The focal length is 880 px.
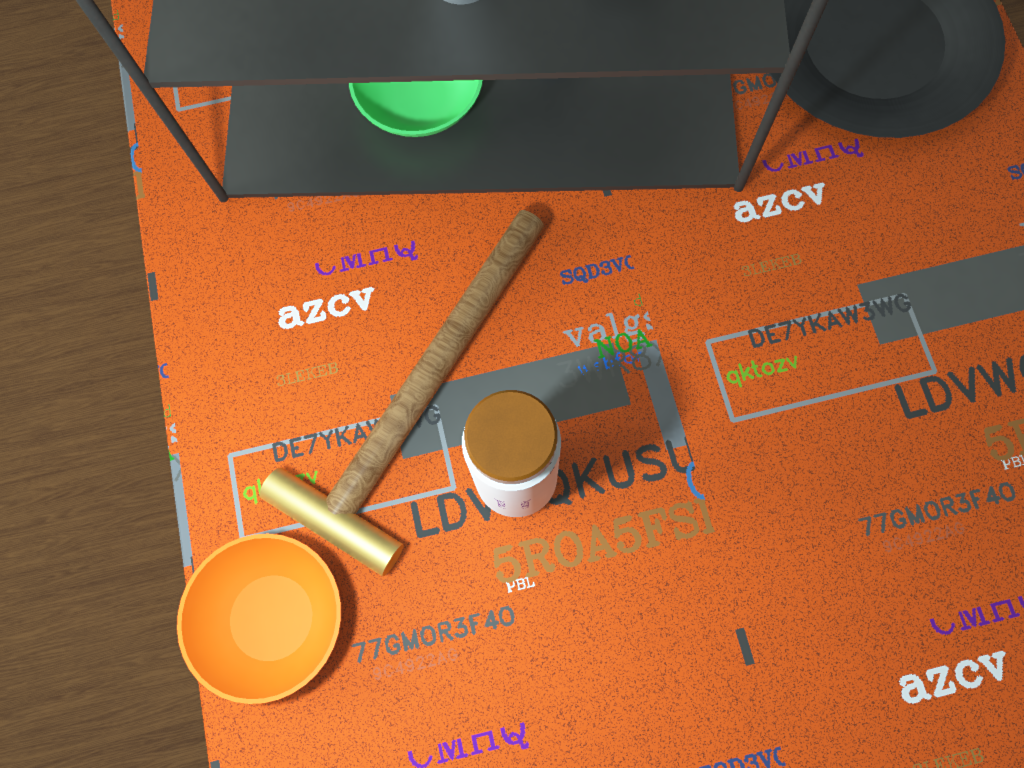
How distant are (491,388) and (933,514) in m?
0.342

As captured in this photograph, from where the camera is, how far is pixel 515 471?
1.710 feet

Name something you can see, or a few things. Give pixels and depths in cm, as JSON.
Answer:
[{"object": "jar", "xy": [513, 452], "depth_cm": 52.5}]

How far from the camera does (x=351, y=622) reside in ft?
2.096

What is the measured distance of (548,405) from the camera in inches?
26.81

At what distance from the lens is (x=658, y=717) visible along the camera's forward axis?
61.5cm

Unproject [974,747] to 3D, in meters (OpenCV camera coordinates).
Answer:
(0.318, 0.250, 0.603)

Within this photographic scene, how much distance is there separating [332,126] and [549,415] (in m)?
0.369

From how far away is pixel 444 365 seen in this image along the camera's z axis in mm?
670

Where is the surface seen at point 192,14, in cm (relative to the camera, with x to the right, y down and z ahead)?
(-21.9, -25.4, 60.3)

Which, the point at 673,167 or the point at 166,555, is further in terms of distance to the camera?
the point at 166,555

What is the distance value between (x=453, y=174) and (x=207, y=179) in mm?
198

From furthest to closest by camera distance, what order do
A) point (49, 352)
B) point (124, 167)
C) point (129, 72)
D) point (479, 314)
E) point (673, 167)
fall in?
point (124, 167), point (49, 352), point (673, 167), point (479, 314), point (129, 72)

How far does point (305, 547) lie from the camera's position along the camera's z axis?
0.622 meters

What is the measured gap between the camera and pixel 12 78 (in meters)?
1.522

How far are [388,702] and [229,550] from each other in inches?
6.16

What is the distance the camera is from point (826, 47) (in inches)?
29.96

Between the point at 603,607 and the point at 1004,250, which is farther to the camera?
the point at 1004,250
